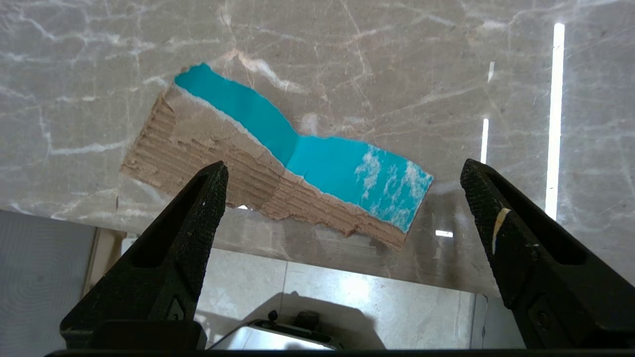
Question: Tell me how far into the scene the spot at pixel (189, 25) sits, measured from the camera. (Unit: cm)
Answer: 20.1

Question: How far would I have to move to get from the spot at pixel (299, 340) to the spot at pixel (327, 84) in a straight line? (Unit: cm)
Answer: 73.9

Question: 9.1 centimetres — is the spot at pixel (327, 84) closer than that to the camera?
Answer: No.

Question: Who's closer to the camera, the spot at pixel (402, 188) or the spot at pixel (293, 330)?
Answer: spot at pixel (402, 188)

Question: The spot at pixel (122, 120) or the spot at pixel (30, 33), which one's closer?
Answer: spot at pixel (122, 120)

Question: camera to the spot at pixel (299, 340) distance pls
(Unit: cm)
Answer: 76.3

